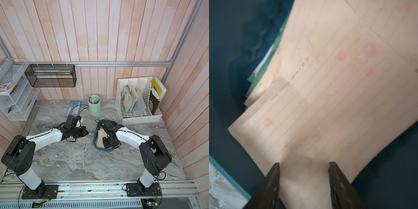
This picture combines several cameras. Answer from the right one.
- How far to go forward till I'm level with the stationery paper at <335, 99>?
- Around 32 millimetres to go.
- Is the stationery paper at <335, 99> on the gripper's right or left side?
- Right, I think.
